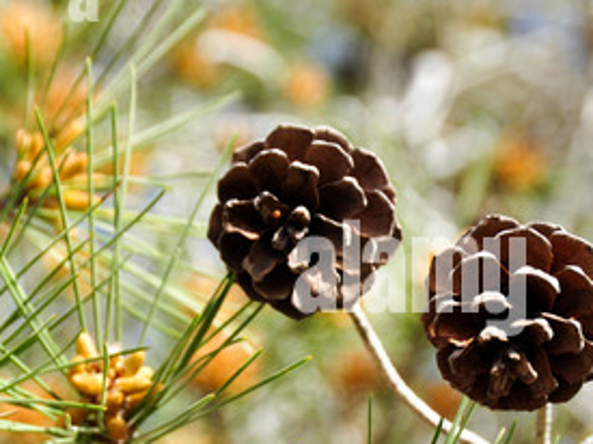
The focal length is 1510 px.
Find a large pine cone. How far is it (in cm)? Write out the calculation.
Pixel: (518, 313)
Edges: (488, 216), (546, 401)
Apparent size = sqrt((546 - 488)^2 + (401 - 216)^2) = 194 px
Real size: about 5.4 cm
Distance from the camera = focal length * real size / apparent size = 1510 * 5.4 / 194 = 42.0 cm
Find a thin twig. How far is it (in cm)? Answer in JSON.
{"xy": [425, 408], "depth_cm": 44.7}
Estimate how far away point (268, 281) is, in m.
0.43
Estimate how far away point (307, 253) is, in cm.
43.2
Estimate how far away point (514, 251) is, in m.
0.42
